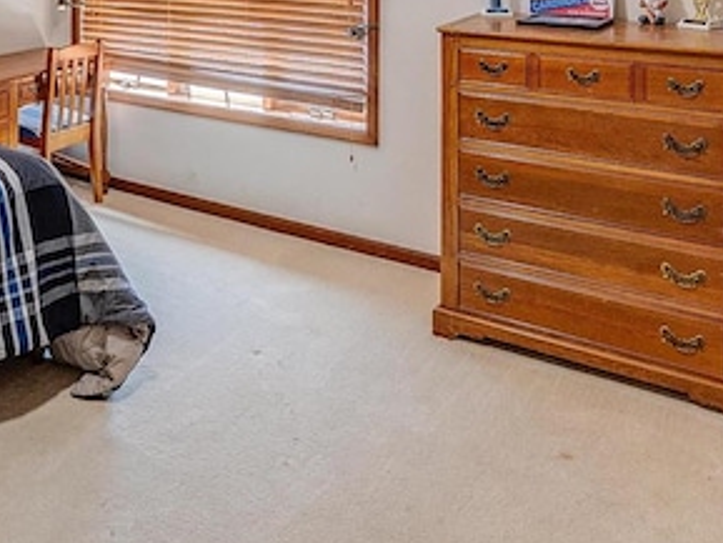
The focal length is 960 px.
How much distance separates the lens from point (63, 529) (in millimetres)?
2308

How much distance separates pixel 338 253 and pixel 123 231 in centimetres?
100

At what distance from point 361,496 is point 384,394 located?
0.56 m

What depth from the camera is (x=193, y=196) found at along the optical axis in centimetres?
472

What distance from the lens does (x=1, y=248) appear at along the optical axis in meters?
2.79

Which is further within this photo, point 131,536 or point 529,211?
point 529,211

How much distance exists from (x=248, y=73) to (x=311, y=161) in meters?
0.52

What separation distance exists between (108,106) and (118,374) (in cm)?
236

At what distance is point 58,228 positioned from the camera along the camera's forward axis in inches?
116

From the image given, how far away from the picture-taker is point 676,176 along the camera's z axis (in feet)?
9.57

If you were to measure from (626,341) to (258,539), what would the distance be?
139 cm

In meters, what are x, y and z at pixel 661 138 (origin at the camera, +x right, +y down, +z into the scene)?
(0.87, -0.39, 2.91)

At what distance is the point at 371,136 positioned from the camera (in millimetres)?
4079

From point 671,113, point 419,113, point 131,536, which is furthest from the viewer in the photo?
point 419,113

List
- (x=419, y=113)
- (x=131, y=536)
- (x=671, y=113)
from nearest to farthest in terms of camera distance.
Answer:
(x=131, y=536), (x=671, y=113), (x=419, y=113)

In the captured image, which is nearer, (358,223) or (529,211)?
(529,211)

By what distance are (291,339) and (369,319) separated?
33 centimetres

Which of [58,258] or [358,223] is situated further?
[358,223]

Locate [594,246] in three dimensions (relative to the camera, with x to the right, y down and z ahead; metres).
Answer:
(0.71, -0.09, 3.10)

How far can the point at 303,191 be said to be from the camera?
4.36 m

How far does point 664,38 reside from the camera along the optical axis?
298cm

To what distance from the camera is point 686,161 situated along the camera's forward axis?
9.48 feet

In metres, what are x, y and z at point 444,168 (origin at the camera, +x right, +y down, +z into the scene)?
(0.28, -0.35, 3.32)
